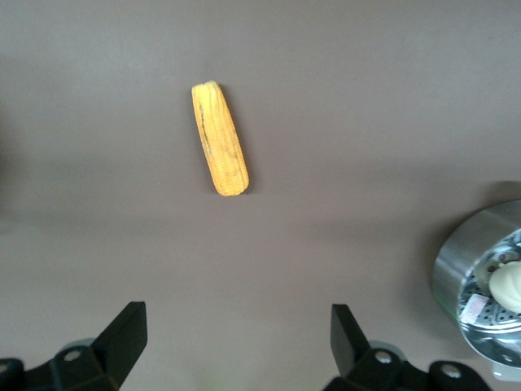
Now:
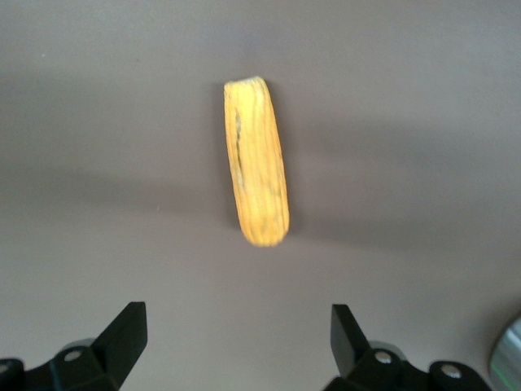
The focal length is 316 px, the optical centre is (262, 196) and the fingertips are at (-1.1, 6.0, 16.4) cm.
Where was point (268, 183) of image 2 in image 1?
[227, 149]
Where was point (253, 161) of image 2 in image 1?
[214, 135]
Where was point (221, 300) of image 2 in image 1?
[210, 252]
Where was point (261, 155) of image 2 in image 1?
[219, 130]
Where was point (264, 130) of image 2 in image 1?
[219, 114]
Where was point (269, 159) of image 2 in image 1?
[225, 133]
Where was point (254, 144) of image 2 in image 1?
[213, 123]
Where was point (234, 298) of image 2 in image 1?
[219, 248]
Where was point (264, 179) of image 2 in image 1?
[224, 147]
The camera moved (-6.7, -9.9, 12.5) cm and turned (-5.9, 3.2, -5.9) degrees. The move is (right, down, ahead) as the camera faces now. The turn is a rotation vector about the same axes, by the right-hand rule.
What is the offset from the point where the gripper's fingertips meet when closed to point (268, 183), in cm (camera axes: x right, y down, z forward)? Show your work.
Match in image 1: (227, 149)
Lens distortion: small
With the camera's turn undone = (227, 149) rotated by (5.9, -3.2, 5.9) degrees = (215, 110)
Shift in y = 110 − 183 = -73 px
Pixels from centre = 110 − 196 = -86 px
Depth = (focal length × move down − pixels from centre × move ahead) ÷ shift = (316 × (-9.9) − (-86) × 12.5) ÷ (-73) = (-3128.4 − (-1075)) ÷ (-73) = -2053.4 ÷ (-73) = 28.1 cm
Right of the camera = (x − centre x) × depth ÷ focal length = (268 − 262) × 28.1 ÷ 316 = 0.5 cm
Down from the camera = (y − centre y) × depth ÷ focal length = (183 − 196) × 28.1 ÷ 316 = -1.2 cm
Offset = (right, down, depth) − fingertips = (0.5, -1.2, 28.1) − (-1.1, 6.0, 16.4) = (1.6, -7.2, 11.7) cm
Would the fingertips close on that exact spot? no
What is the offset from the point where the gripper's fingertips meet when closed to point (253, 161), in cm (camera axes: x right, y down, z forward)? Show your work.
Match in image 1: (214, 135)
Lens distortion: small
With the camera's turn undone = (214, 135) rotated by (5.9, -3.2, 5.9) degrees = (203, 94)
Shift in y = 94 − 161 = -67 px
Pixels from centre = 94 − 196 = -102 px
Depth = (focal length × move down − pixels from centre × move ahead) ÷ shift = (316 × (-9.9) − (-102) × 12.5) ÷ (-67) = (-3128.4 − (-1275)) ÷ (-67) = -1853.4 ÷ (-67) = 27.7 cm
Right of the camera = (x − centre x) × depth ÷ focal length = (253 − 262) × 27.7 ÷ 316 = -0.8 cm
Down from the camera = (y − centre y) × depth ÷ focal length = (161 − 196) × 27.7 ÷ 316 = -3.1 cm
Offset = (right, down, depth) − fingertips = (-0.8, -3.1, 27.7) − (-1.1, 6.0, 16.4) = (0.3, -9.1, 11.3) cm
Would the fingertips close on that exact spot? no
